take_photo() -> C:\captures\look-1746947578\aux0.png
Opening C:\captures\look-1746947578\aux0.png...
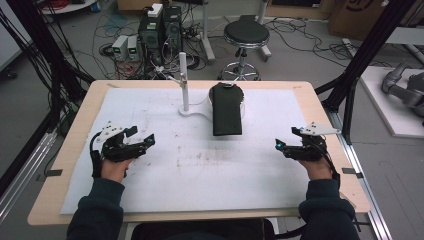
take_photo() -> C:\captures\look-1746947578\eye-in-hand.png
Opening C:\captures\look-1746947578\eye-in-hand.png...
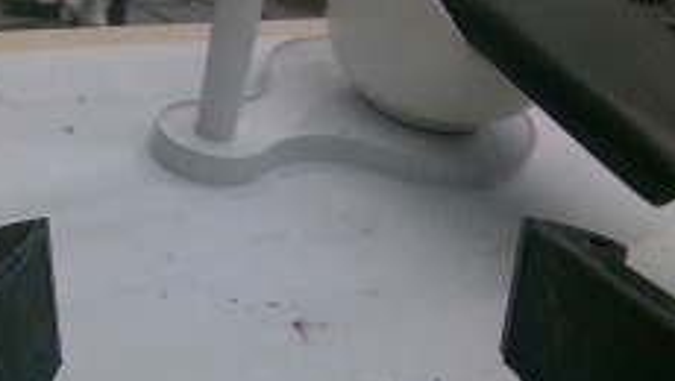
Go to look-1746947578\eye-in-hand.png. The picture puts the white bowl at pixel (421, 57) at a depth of 331 millimetres.
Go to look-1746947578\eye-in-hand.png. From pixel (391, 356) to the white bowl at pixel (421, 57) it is 160 millimetres.
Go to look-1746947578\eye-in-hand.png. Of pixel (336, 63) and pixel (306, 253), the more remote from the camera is pixel (336, 63).
